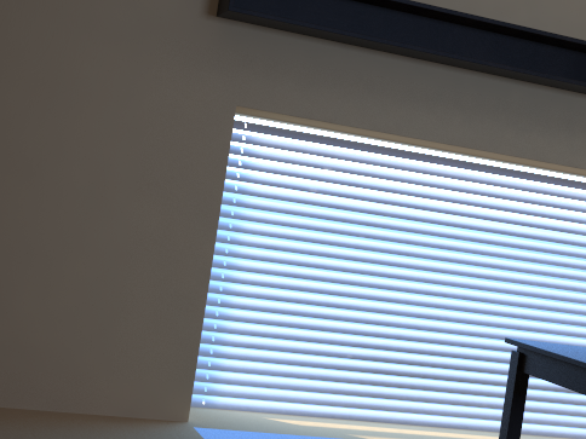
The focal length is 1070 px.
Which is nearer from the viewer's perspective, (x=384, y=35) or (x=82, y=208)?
(x=82, y=208)

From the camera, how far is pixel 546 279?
5.65 m

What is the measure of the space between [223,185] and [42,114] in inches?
32.3

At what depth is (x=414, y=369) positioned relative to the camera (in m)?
5.44

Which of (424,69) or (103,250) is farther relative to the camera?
(424,69)

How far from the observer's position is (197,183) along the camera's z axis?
467cm

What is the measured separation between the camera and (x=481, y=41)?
5.02 m

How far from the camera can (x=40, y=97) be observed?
14.6ft

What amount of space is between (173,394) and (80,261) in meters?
0.71

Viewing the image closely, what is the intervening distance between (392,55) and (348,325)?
53.4 inches

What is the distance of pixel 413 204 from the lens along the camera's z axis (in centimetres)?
537

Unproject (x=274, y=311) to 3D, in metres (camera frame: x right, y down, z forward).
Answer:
(-0.09, 0.44, 5.16)

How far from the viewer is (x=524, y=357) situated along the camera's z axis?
418cm

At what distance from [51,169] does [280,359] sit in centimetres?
148

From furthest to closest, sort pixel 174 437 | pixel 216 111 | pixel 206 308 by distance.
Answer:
pixel 206 308
pixel 216 111
pixel 174 437

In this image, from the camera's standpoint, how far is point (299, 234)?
5202 millimetres

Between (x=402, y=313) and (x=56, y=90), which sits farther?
(x=402, y=313)

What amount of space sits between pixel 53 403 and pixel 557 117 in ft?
8.86

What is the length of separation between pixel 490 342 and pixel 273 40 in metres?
2.00

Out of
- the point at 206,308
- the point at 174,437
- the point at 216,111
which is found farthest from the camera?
the point at 206,308

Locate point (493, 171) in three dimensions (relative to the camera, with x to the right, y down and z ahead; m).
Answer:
(1.03, -0.25, 5.49)

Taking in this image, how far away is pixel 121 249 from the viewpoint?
458 cm

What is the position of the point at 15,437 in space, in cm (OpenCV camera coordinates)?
(-102, 80, 399)
